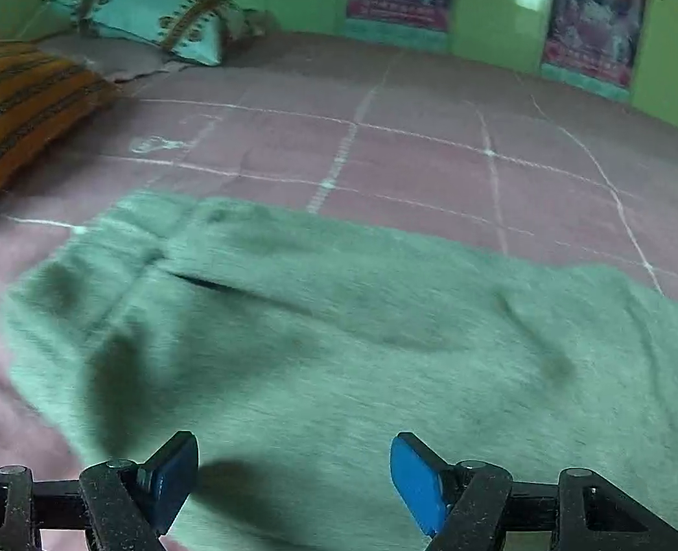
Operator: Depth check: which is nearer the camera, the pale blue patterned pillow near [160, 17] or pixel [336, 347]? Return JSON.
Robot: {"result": "pixel [336, 347]"}
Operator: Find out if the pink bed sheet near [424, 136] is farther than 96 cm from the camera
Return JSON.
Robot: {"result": false}
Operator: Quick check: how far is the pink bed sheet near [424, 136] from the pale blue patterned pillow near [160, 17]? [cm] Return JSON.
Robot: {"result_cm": 51.0}
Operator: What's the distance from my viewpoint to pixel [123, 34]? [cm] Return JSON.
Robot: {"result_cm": 70.1}
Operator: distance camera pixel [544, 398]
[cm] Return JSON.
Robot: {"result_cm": 21.7}
